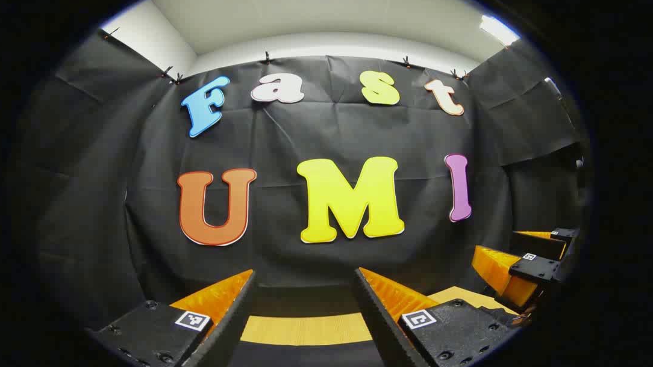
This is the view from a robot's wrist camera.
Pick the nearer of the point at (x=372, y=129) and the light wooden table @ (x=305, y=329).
The light wooden table @ (x=305, y=329).
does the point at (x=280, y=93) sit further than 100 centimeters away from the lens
No.
